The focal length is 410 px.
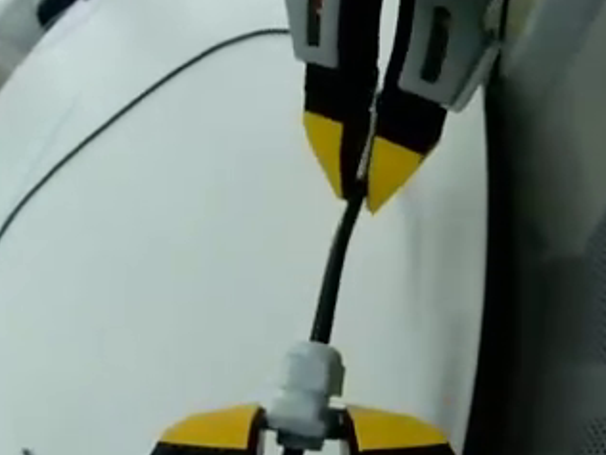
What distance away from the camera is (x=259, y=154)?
12.88 inches

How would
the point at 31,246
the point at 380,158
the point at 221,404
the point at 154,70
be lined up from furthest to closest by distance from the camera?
1. the point at 154,70
2. the point at 31,246
3. the point at 221,404
4. the point at 380,158

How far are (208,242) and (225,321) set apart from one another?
0.067 meters

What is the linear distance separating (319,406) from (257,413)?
18mm

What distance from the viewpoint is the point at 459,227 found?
0.769 feet

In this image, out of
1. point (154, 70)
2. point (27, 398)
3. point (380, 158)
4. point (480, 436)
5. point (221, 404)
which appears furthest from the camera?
point (154, 70)

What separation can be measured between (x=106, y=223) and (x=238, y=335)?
195 millimetres

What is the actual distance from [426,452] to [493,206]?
205 millimetres

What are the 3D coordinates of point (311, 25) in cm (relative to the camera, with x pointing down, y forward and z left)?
(-7.8, 14.5, -0.3)

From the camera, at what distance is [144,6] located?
0.674 m

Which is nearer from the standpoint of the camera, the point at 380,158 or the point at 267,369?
the point at 380,158

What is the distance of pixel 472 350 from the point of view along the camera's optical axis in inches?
7.71

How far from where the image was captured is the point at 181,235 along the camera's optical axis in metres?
0.312

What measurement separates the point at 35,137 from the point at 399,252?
23.86 inches

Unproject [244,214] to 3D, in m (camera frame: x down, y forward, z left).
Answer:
(-0.010, 0.300, 0.043)

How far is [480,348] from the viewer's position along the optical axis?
19.7 cm

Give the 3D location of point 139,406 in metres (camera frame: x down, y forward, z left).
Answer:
(0.125, 0.248, 0.114)

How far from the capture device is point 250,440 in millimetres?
88

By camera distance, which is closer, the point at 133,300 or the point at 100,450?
the point at 100,450

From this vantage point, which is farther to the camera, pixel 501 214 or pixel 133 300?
pixel 133 300

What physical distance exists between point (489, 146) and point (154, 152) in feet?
1.013

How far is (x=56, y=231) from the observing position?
386 mm

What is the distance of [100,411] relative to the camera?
25.5 centimetres
